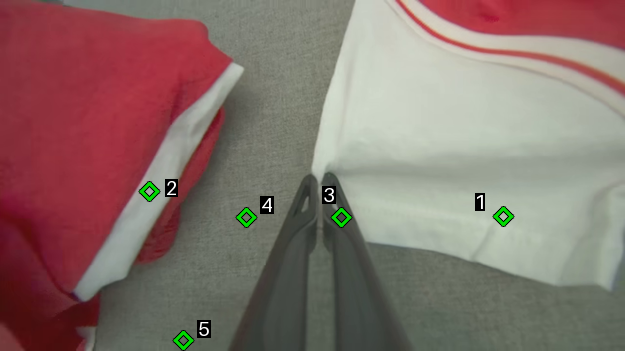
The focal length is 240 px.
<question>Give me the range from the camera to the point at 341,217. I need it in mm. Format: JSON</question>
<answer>{"answer_mm": 83}</answer>
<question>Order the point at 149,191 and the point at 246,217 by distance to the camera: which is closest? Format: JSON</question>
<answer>{"answer": "point at 149,191"}</answer>
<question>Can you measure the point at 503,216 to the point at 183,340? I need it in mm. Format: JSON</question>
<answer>{"answer_mm": 169}</answer>
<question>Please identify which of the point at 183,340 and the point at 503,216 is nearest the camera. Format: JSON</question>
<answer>{"answer": "point at 503,216"}</answer>
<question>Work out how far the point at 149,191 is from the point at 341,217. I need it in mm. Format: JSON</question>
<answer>{"answer_mm": 80}</answer>
